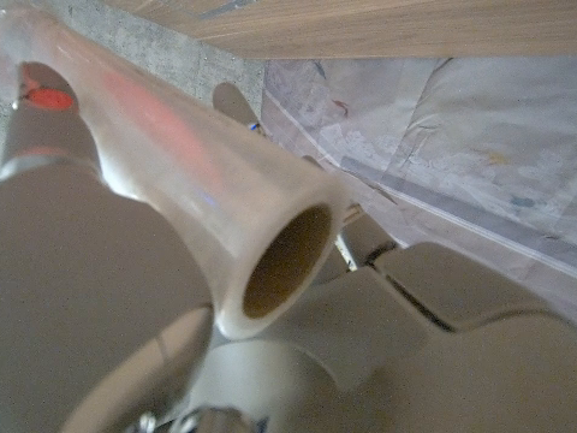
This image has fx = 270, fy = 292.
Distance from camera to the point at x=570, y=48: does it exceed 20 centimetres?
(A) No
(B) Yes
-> B
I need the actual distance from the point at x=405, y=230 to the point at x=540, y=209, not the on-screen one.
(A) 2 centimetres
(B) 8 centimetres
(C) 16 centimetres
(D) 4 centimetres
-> C
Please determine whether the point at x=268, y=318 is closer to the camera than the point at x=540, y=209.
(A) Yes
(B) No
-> A
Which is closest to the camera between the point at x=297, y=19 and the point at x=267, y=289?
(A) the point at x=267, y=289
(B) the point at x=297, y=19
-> A
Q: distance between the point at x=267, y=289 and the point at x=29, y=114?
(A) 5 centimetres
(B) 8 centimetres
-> B
